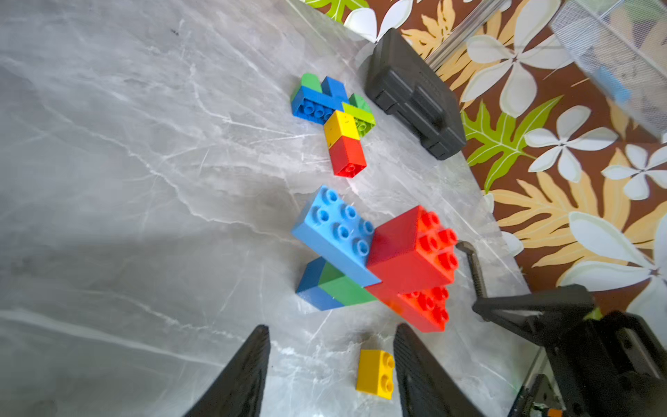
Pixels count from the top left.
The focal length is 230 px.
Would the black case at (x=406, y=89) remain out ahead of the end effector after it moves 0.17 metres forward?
yes

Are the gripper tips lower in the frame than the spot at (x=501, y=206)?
yes

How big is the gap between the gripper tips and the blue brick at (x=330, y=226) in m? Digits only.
0.061

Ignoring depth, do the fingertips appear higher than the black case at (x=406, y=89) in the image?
no

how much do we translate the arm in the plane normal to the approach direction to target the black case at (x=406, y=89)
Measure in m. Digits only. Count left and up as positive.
-0.133, 0.075

